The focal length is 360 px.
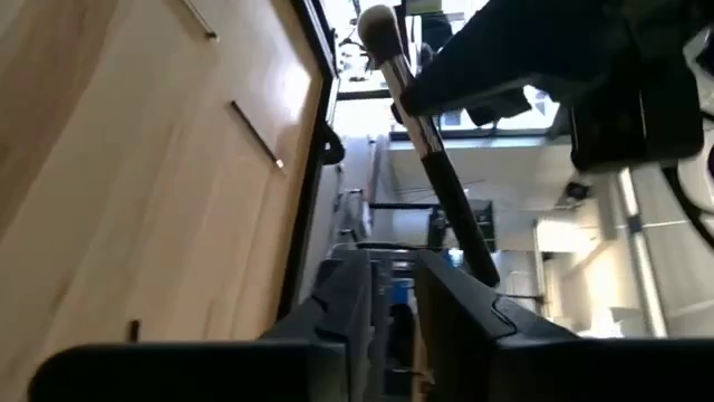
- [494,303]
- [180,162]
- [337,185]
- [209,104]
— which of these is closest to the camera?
[494,303]

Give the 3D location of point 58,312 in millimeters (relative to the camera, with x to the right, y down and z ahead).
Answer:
(-174, 63, 203)

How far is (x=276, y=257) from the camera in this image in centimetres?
46.3

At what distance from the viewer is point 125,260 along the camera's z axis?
0.808ft

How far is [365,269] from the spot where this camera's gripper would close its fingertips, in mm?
23

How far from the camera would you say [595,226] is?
4.134 m

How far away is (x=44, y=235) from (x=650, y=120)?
1.039 ft

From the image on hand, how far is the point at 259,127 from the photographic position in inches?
16.58

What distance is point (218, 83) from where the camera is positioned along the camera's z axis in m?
0.344

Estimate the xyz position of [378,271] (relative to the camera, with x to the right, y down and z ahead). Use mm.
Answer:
(121, 606, 3081)

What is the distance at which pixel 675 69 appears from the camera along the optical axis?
161 millimetres

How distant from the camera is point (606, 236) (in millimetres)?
4046

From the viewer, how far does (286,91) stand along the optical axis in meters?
0.486

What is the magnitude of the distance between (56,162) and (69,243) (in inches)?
1.87

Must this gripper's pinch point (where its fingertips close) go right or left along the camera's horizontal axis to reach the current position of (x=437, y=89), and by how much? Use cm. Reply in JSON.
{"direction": "right", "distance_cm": 2.1}

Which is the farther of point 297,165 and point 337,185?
point 337,185

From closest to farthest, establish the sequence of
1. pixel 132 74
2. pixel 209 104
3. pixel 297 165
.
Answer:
pixel 132 74, pixel 209 104, pixel 297 165

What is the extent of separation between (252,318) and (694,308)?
13.124 feet

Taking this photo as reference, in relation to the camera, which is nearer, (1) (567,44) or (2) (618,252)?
(1) (567,44)

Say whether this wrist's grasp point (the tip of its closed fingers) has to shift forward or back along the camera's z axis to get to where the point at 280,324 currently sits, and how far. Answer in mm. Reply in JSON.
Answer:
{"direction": "back", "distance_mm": 45}

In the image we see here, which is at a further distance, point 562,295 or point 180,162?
point 562,295

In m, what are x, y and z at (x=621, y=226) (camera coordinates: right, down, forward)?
(2.808, 0.279, 3.908)

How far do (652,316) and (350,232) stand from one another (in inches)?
115.61

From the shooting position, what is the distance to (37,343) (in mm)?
193

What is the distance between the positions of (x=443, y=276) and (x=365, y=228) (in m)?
3.770

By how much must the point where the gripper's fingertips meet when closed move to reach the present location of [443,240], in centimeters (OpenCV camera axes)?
(74.0, 36.2, 333.6)

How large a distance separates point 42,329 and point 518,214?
515.0 centimetres
